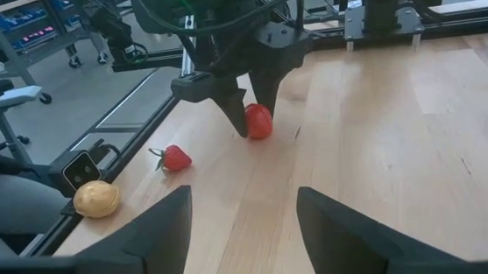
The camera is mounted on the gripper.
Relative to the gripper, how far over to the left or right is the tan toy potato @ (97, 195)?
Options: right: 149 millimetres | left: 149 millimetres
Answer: left: 149 millimetres
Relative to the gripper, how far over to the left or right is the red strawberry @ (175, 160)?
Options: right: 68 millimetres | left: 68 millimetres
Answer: left: 68 millimetres
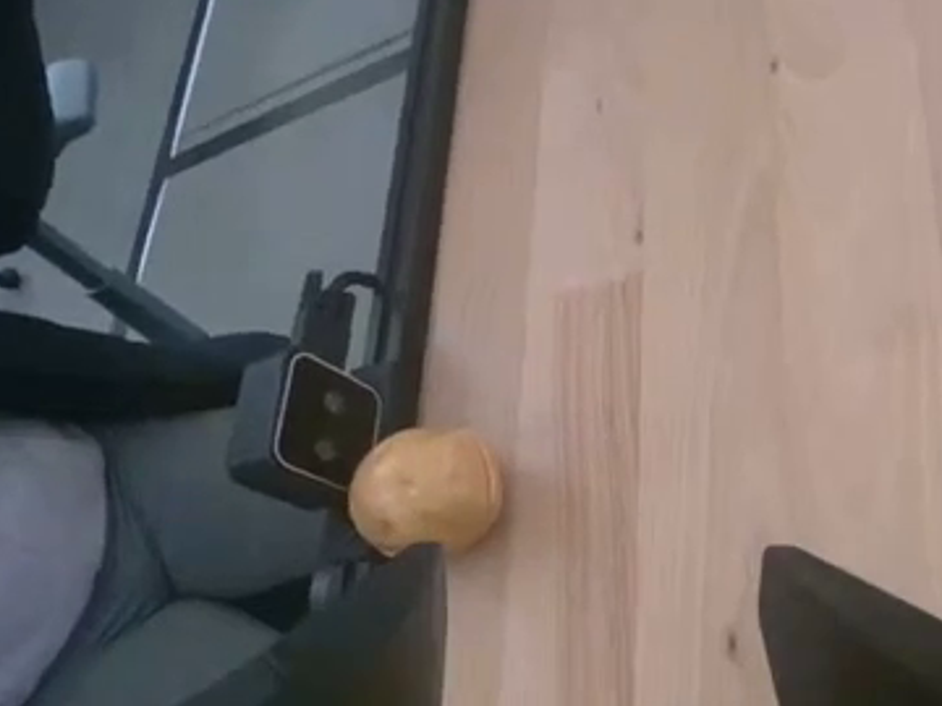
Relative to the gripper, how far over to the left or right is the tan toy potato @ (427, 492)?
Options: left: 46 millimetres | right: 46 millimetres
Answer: left: 46 millimetres
